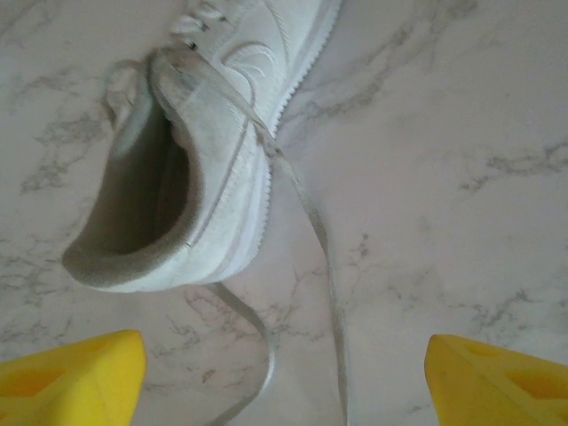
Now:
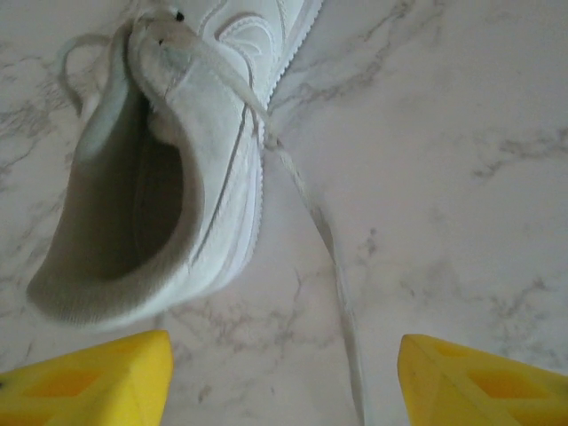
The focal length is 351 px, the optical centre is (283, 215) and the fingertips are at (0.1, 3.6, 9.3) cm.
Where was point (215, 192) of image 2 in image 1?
[214, 189]
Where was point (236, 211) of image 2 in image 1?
[238, 208]
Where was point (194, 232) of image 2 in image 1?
[194, 220]
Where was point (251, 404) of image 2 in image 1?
[247, 389]
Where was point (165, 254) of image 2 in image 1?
[169, 236]
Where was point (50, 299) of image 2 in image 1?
[77, 265]
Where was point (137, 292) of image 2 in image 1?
[142, 265]
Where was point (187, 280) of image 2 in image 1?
[188, 260]
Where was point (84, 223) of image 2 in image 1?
[112, 209]
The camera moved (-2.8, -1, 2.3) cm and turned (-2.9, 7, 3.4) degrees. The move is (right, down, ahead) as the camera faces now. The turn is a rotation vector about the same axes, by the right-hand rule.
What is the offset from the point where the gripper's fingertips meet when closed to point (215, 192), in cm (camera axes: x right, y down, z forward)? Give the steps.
Same point in image 1: (214, 189)
Lens distortion: small
With the camera's turn undone = (214, 189) rotated by (2.9, -7, -3.4) degrees = (166, 176)
Parallax in x = 166 − 215 = -49 px
Pixels from centre = 166 − 283 = -117 px
Depth = (focal length × move right − pixels from centre × move ahead) ÷ parallax = (351 × (-2.8) − (-117) × 2.3) ÷ (-49) = (-982.8 − (-269.1)) ÷ (-49) = -713.7 ÷ (-49) = 14.6 cm
Right of the camera = (x − centre x) × depth ÷ focal length = (215 − 283) × 14.6 ÷ 351 = -2.8 cm
Down from the camera = (y − centre y) × depth ÷ focal length = (192 − 215) × 14.6 ÷ 351 = -1.0 cm
From the fingertips = (right, down, depth) − fingertips = (-2.8, -1.0, 14.6) − (0.1, 3.6, 9.3) = (-2.9, -4.6, 5.3) cm
Between the fingers? no
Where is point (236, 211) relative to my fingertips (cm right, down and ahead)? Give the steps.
Same point in image 1: (238, 208)
Lens distortion: small
With the camera's turn undone = (238, 208) rotated by (2.9, -7, -3.4) degrees = (192, 194)
Parallax in x = 192 − 236 = -44 px
Pixels from centre = 192 − 283 = -91 px
Depth = (focal length × move right − pixels from centre × move ahead) ÷ parallax = (351 × (-2.8) − (-91) × 2.3) ÷ (-44) = (-982.8 − (-209.3)) ÷ (-44) = -773.5 ÷ (-44) = 17.6 cm
Right of the camera = (x − centre x) × depth ÷ focal length = (236 − 283) × 17.6 ÷ 351 = -2.4 cm
Down from the camera = (y − centre y) × depth ÷ focal length = (211 − 215) × 17.6 ÷ 351 = -0.2 cm
From the fingertips = (right, down, depth) − fingertips = (-2.4, -0.2, 17.6) − (0.1, 3.6, 9.3) = (-2.5, -3.8, 8.3) cm
Between the fingers? no
